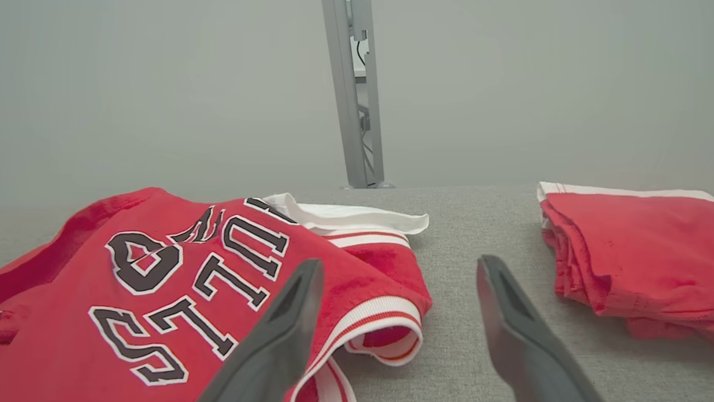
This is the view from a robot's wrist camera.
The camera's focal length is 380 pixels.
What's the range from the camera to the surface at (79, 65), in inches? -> 27.7 inches.
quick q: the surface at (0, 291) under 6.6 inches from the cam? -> No.
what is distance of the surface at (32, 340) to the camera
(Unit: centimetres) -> 20.9 centimetres.
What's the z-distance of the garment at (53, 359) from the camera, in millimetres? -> 196 millimetres.
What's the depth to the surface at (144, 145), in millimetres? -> 757 millimetres.
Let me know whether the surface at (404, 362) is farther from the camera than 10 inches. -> No.
